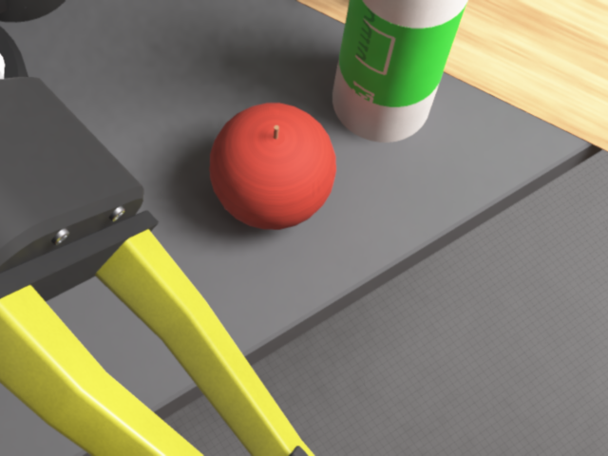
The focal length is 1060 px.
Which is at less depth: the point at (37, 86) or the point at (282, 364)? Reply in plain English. It's the point at (37, 86).
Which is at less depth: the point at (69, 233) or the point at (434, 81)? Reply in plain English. It's the point at (69, 233).
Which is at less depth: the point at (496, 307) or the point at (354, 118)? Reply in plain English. It's the point at (354, 118).
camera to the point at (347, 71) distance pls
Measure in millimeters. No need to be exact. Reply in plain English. I'd say 592 mm.
